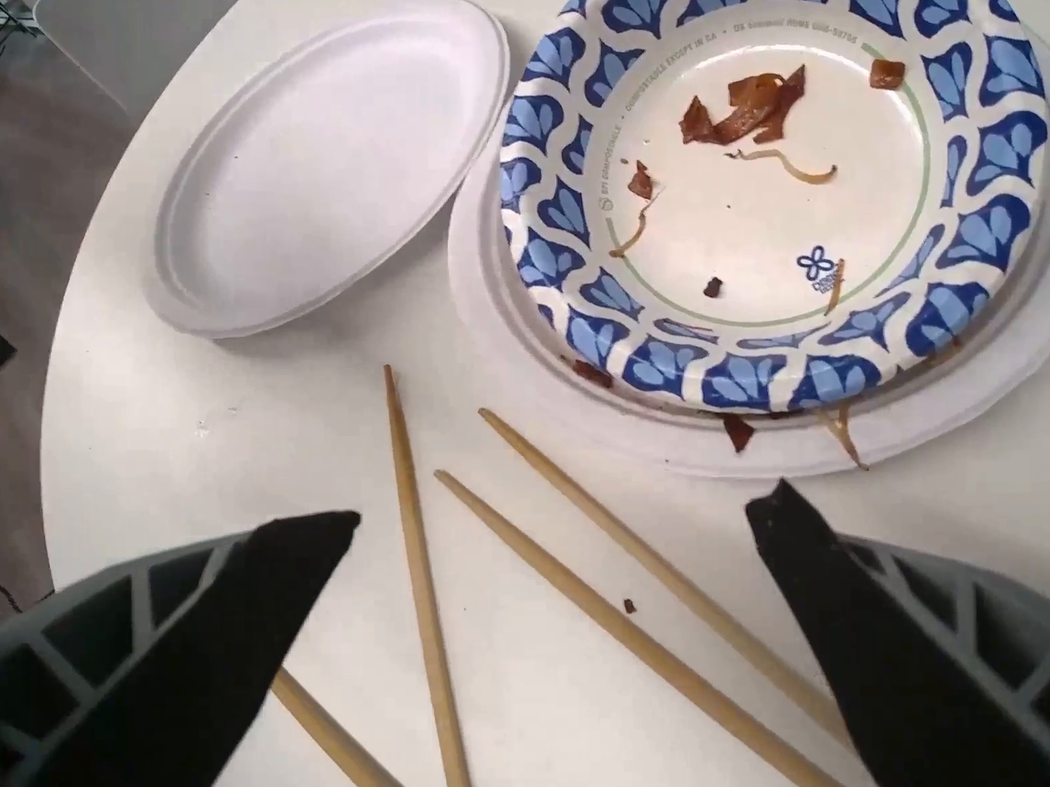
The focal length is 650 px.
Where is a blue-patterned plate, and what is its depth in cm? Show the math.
Pixel: (858, 272)
Endpoints: (501, 153), (1042, 153)
Apparent size = 1042 - 501 = 541 px
True size ≈ 17.6 cm
Distance from the camera = focal length * true size / apparent size = 650 * 17.6 / 541 = 21.1 cm
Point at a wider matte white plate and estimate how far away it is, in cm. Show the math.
Pixel: (332, 157)
Endpoints: (162, 317), (485, 11)
Apparent size = sqrt((485 - 162)^2 + (317 - 11)^2) = 445 px
True size ≈ 25.3 cm
Distance from the camera = focal length * true size / apparent size = 650 * 25.3 / 445 = 37.0 cm
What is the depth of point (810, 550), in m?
0.091
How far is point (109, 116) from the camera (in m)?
2.478
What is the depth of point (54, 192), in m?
2.349
